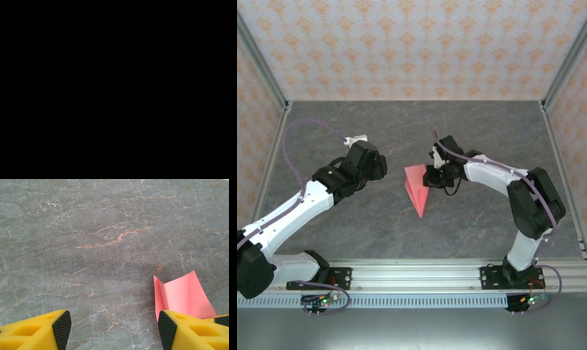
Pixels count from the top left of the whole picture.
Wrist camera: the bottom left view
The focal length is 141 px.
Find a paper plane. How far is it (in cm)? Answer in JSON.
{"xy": [182, 297], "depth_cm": 28.4}
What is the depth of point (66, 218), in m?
0.31
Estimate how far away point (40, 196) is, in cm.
31.6
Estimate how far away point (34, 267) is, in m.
0.26
